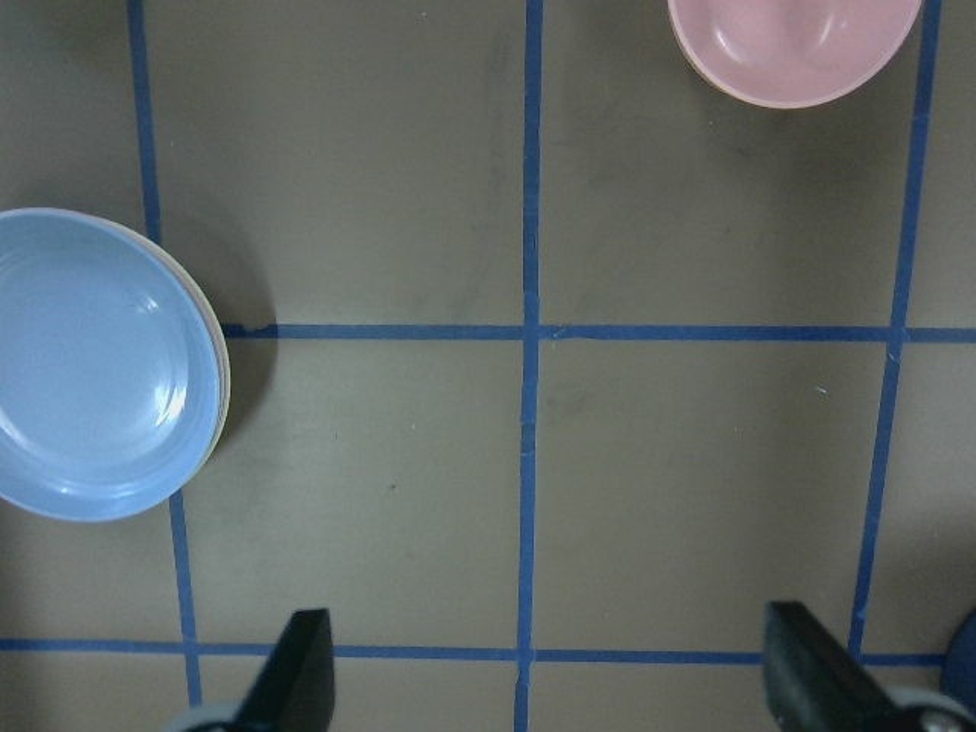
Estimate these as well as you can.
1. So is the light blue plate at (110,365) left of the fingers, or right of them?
Left
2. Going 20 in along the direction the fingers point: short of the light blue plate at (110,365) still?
No
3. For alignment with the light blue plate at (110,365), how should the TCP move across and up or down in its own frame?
10.5 in left, then 1.2 in up
